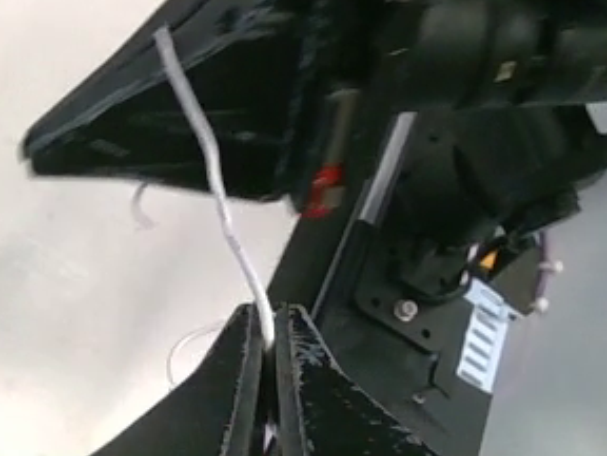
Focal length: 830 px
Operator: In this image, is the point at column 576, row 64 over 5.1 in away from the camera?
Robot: yes
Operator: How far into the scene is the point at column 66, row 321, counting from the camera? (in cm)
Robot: approximately 43.1 cm
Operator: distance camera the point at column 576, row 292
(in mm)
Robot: approximately 619 mm
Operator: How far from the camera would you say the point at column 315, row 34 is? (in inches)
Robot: approximately 9.0 in
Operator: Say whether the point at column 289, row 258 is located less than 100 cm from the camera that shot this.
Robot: yes
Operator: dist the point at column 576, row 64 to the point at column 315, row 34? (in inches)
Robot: approximately 3.6 in
